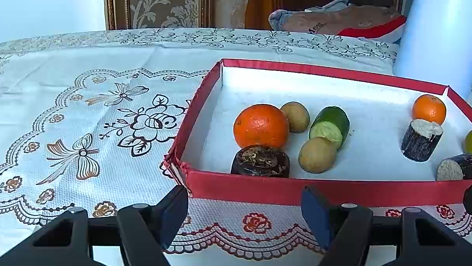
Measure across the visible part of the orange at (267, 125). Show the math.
True size ≈ 4.3 cm
Edges: (234, 125), (288, 126)
Size in the image = sqrt((288 - 234)^2 + (126 - 125)^2) = 54 px
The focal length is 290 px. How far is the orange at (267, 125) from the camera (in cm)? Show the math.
Depth = focal length * true size / size in the image = 290 * 4.3 / 54 = 23.1 cm
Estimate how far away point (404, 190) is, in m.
0.18
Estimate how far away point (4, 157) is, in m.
0.21
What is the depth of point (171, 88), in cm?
34.9
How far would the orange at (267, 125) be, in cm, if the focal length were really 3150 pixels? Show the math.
Depth = focal length * true size / size in the image = 3150 * 4.3 / 54 = 250.8 cm
